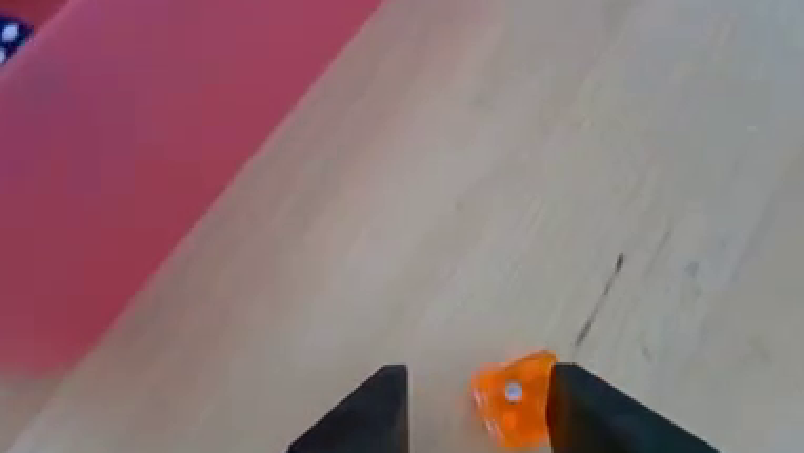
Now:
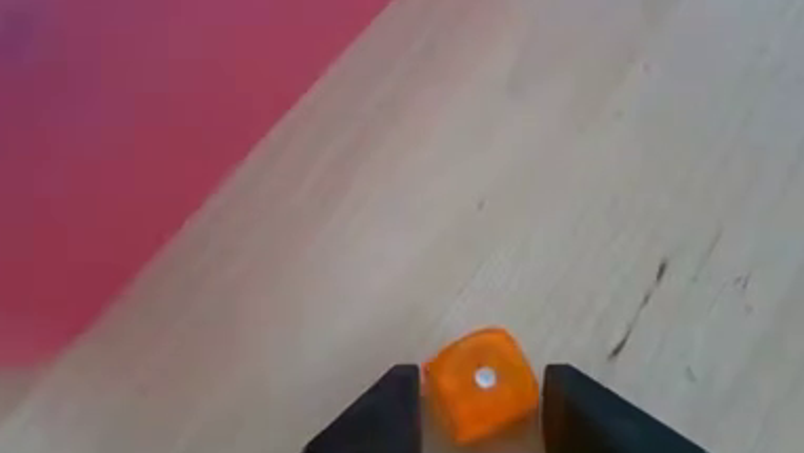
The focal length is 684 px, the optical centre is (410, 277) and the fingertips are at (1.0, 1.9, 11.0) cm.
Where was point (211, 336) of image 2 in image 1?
[214, 339]
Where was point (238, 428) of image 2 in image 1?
[242, 422]
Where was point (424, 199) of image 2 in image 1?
[405, 205]
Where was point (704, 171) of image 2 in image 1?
[656, 170]
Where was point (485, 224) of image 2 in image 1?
[462, 224]
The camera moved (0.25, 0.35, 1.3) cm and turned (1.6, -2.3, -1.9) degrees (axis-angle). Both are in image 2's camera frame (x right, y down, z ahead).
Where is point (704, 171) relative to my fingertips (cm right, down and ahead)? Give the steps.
Same point in image 1: (656, 170)
Lens distortion: small
Corrected for the turn = (656, 170) rotated by (-1.6, 2.3, 1.9) degrees = (690, 197)
Shift in y = 197 - 171 = 26 px
Pixels from centre = 197 - 277 = -80 px
Depth = (focal length × move down - pixels from centre × move ahead) / shift = (684 × 0.35 - (-80) × 1.3) / 26 = (239.4 - (-104)) / 26 = 343.4 / 26 = 13.2 cm
Right of the camera = (x - centre x) × depth / focal length = (704 - 410) × 13.2 / 684 = 5.7 cm
Down from the camera = (y - centre y) × depth / focal length = (171 - 277) × 13.2 / 684 = -2.0 cm
Offset = (right, down, depth) - fingertips = (5.7, -2.0, 13.2) - (1.0, 1.9, 11.0) = (4.7, -3.9, 2.2) cm
Would the fingertips close on that exact spot? no
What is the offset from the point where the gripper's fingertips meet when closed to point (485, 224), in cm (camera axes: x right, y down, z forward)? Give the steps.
Same point in image 1: (462, 224)
Lens distortion: small
Corrected for the turn = (462, 224) rotated by (-1.6, 2.3, 1.9) degrees = (491, 245)
Shift in y = 245 - 224 = 21 px
Pixels from centre = 245 - 277 = -32 px
Depth = (focal length × move down - pixels from centre × move ahead) / shift = (684 × 0.35 - (-32) × 1.3) / 21 = (239.4 - (-41.6)) / 21 = 281 / 21 = 13.4 cm
Right of the camera = (x - centre x) × depth / focal length = (485 - 410) × 13.4 / 684 = 1.5 cm
Down from the camera = (y - centre y) × depth / focal length = (224 - 277) × 13.4 / 684 = -1.0 cm
Offset = (right, down, depth) - fingertips = (1.5, -1.0, 13.4) - (1.0, 1.9, 11.0) = (0.5, -2.9, 2.4) cm
Would the fingertips close on that exact spot? no
